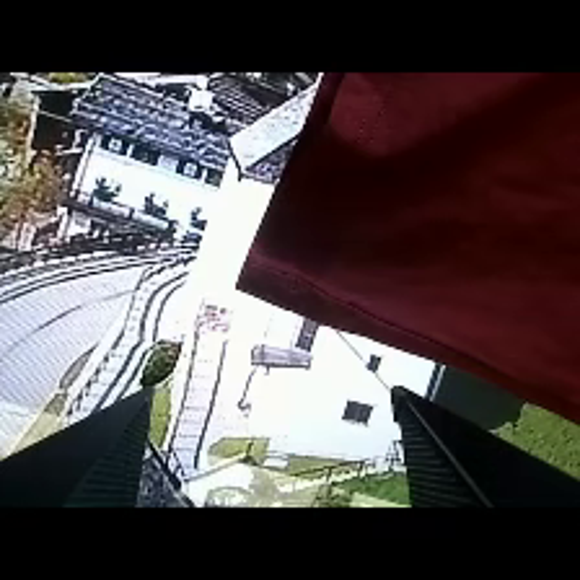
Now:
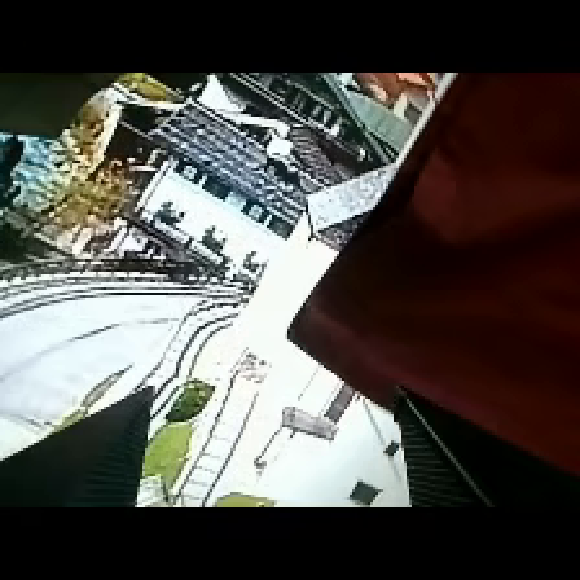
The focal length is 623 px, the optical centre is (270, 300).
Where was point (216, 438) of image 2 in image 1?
[193, 391]
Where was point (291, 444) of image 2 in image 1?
[268, 379]
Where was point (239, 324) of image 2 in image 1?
[192, 281]
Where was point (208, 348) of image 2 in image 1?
[167, 309]
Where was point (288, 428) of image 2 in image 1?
[262, 365]
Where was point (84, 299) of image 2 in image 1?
[38, 289]
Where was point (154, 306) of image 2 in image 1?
[104, 281]
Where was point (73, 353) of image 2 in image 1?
[41, 342]
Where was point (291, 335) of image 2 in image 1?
[243, 278]
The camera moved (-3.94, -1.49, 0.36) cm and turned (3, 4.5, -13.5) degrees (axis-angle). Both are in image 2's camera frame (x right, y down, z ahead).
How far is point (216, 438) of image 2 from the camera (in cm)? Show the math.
Same point in image 1: (193, 391)
Lens distortion: small
Without the rotation = (193, 391) rotated by (-3, -4.5, 13.5) degrees = (119, 399)
Parallax in x = 119 - 216 = -97 px
Pixels from centre = 119 - 270 = -151 px
Depth = (focal length * move right - pixels from centre * move ahead) / parallax = (623 * (-3.94) - (-151) * 0.36) / (-97) = (-2454.62 - (-54.36)) / (-97) = -2400.26 / (-97) = 24.7 cm
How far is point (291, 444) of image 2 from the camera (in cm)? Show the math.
Same point in image 1: (268, 379)
Lens distortion: small
Without the rotation = (268, 379) rotated by (-3, -4.5, 13.5) degrees = (197, 404)
Parallax in x = 197 - 291 = -94 px
Pixels from centre = 197 - 270 = -73 px
Depth = (focal length * move right - pixels from centre * move ahead) / parallax = (623 * (-3.94) - (-73) * 0.36) / (-94) = (-2454.62 - (-26.28)) / (-94) = -2428.34 / (-94) = 25.8 cm
